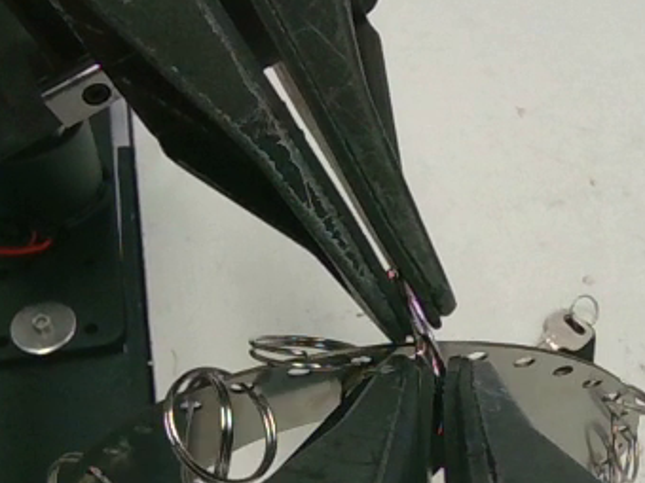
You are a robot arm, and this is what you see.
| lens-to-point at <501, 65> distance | 565 mm. |
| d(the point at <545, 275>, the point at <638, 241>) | 68 mm. |
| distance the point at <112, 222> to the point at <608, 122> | 319 mm. |
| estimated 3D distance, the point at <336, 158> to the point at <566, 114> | 435 mm. |
